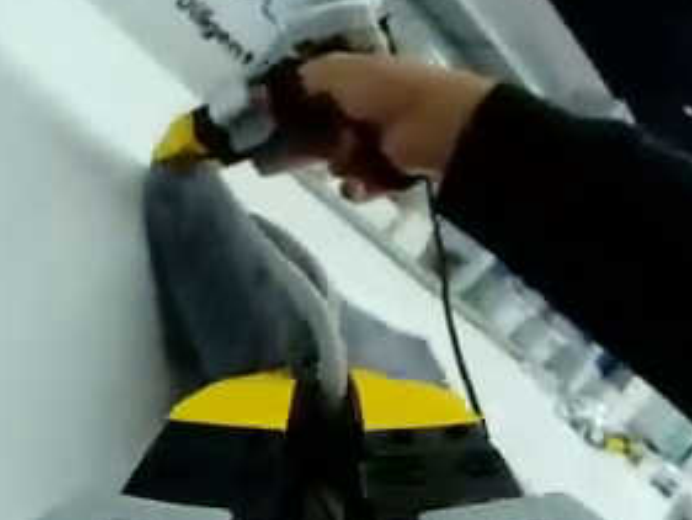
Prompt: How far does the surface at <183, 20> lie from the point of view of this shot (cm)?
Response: ~240 centimeters

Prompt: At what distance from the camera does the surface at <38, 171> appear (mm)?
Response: ~221 millimeters

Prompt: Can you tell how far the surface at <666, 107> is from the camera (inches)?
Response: ~124 inches

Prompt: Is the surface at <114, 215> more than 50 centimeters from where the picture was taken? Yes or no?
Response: no

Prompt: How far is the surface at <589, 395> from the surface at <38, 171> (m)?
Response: ~4.70 meters

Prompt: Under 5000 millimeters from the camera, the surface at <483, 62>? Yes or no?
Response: yes

